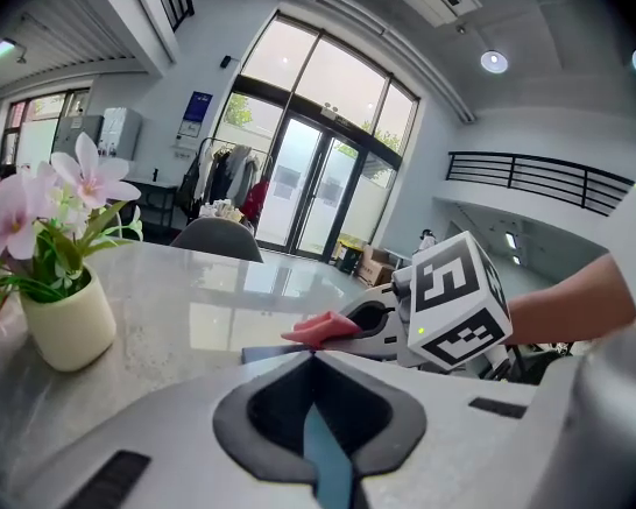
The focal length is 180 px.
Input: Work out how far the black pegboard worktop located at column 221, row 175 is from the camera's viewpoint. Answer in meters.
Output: Not found
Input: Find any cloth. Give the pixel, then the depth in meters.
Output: column 318, row 329, 0.19 meters
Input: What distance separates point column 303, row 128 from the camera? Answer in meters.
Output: 2.76
